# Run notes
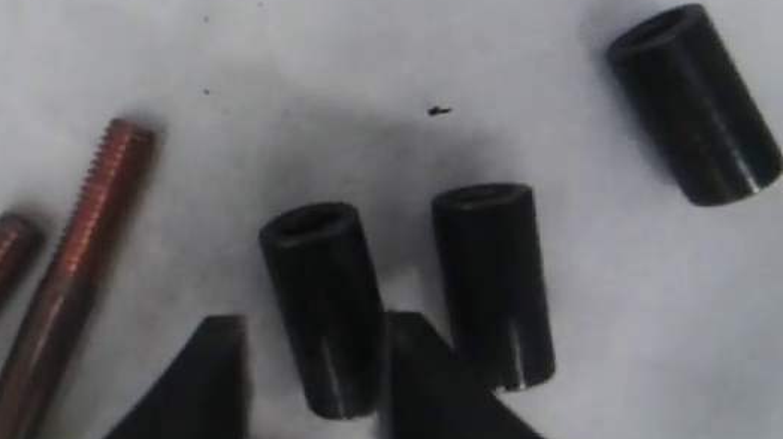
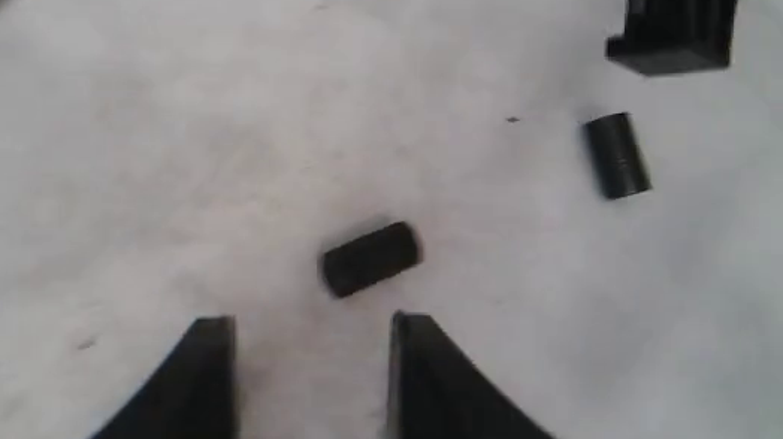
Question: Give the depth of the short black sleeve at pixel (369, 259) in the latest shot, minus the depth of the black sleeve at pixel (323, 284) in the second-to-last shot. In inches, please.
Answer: 5.7 in

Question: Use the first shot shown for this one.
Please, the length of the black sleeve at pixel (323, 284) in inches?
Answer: 1.5 in

